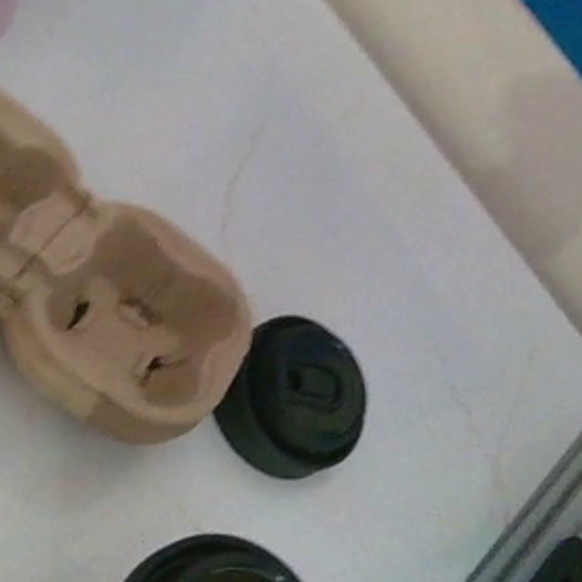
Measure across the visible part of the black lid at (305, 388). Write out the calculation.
Physical size: about 8.6 cm
Edge pixels: (263, 471), (333, 335)
Size in pixels = sqrt((333 - 263)^2 + (471 - 335)^2) = 153 px
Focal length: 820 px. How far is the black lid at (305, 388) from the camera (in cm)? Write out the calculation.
Depth = focal length * physical size / size in pixels = 820 * 8.6 / 153 = 46.1 cm
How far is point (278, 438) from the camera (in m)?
0.44
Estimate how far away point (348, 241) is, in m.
0.60
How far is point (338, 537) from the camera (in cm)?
45.9
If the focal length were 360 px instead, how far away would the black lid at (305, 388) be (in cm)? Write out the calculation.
Depth = focal length * physical size / size in pixels = 360 * 8.6 / 153 = 20.2 cm
